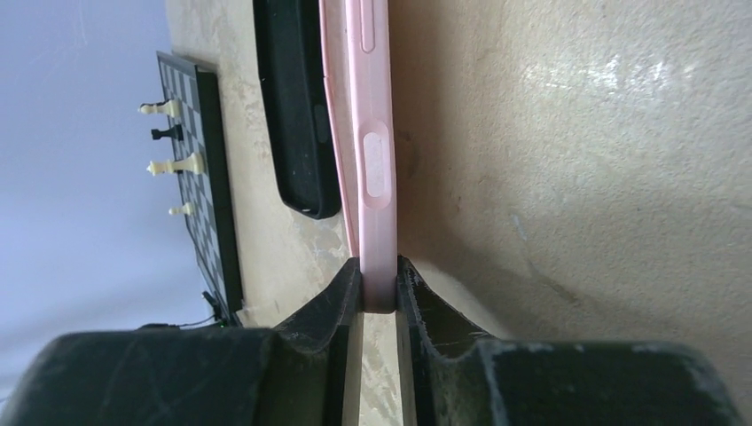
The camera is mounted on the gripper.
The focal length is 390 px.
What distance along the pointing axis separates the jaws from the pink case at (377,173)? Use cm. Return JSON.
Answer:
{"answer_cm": 0.6}
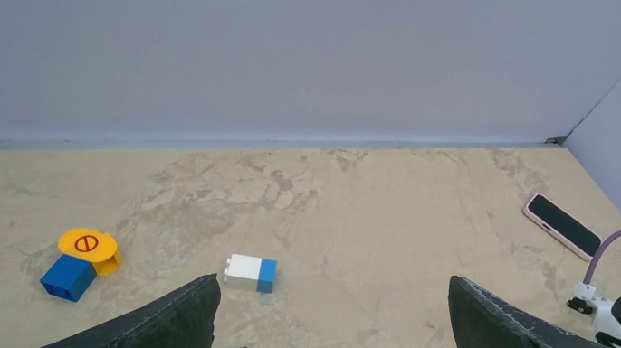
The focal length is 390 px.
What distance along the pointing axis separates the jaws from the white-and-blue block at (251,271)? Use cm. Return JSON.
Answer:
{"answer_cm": 19.6}
